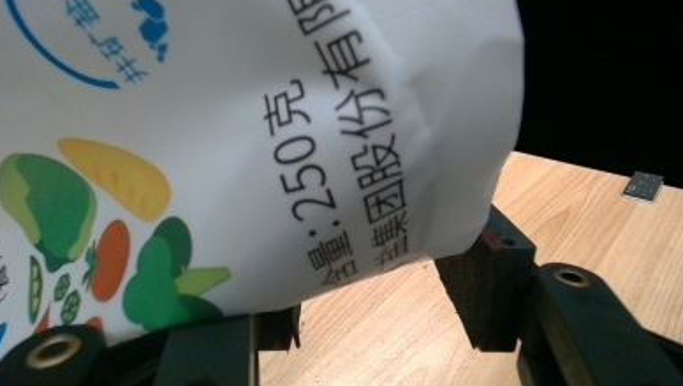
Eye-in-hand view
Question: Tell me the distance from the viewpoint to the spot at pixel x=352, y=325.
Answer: Depth: 23.5 cm.

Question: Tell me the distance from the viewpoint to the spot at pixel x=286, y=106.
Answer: Depth: 4.8 cm.

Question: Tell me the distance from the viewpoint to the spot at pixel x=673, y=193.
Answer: Depth: 31.9 cm.

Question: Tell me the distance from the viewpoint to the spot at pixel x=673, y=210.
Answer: Depth: 30.1 cm.

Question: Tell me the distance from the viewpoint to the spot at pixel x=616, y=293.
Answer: Depth: 23.8 cm.

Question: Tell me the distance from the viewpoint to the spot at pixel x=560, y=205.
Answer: Depth: 31.9 cm.

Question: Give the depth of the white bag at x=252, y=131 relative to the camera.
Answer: It's roughly 4.9 cm from the lens.

